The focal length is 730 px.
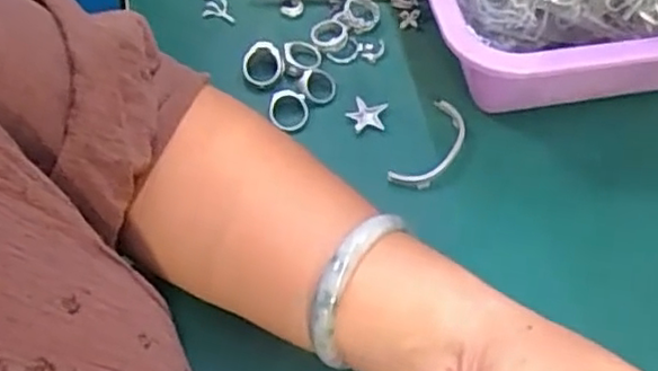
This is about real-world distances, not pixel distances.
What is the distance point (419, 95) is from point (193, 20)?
0.16 m

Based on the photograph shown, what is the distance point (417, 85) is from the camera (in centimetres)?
44.9

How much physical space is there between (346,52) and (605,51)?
6.50 inches

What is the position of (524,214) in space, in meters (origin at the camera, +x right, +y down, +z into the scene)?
(0.110, 0.016, 0.404)

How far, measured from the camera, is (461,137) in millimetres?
424

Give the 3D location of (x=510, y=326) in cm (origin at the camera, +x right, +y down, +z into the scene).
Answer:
(6.4, 4.9, 25.2)

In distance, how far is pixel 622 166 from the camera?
0.42 metres

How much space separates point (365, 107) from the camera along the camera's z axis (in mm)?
434

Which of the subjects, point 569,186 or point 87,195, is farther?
point 569,186

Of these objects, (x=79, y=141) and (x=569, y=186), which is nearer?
(x=79, y=141)

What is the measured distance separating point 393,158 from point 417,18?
113 mm

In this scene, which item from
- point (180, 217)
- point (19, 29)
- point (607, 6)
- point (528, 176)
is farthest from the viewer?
point (528, 176)

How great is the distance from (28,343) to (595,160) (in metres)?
0.33

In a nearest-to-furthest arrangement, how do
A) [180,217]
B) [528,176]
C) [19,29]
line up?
[19,29], [180,217], [528,176]

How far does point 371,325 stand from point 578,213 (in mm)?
180

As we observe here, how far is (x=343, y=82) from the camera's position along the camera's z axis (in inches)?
17.87

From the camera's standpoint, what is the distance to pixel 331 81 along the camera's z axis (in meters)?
0.45

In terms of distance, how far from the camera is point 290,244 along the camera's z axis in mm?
292

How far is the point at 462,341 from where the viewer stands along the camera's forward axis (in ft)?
0.85

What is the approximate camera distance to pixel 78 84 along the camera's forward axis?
0.28 meters

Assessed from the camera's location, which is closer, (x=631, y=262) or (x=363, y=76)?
(x=631, y=262)

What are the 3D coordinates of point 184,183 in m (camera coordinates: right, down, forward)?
(-0.062, -0.001, 0.314)

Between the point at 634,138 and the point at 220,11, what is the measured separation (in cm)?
27.2
